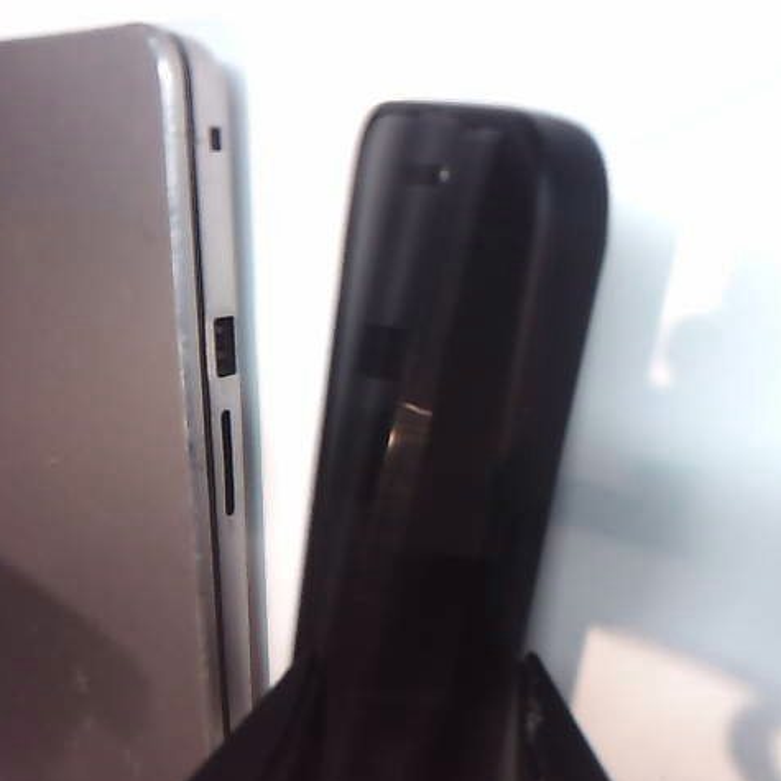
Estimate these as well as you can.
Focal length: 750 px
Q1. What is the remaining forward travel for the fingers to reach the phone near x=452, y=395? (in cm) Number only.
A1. 4.1

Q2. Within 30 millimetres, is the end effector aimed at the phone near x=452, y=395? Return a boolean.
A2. True

